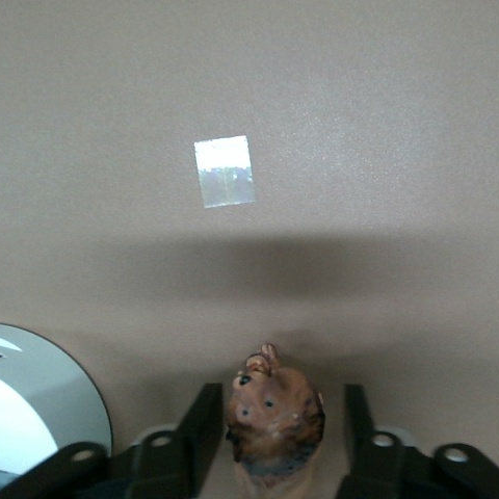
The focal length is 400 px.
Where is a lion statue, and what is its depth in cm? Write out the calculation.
Location: (272, 422)
Opposite edges: (226, 421), (324, 421)
Size in the image = 324 - 226 = 98 px
Real size ≈ 3.2 cm
Depth = focal length × real size / size in the image = 400 × 3.2 / 98 = 13.1 cm
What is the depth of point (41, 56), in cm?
17.3
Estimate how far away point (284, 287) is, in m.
0.19
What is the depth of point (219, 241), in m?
0.18
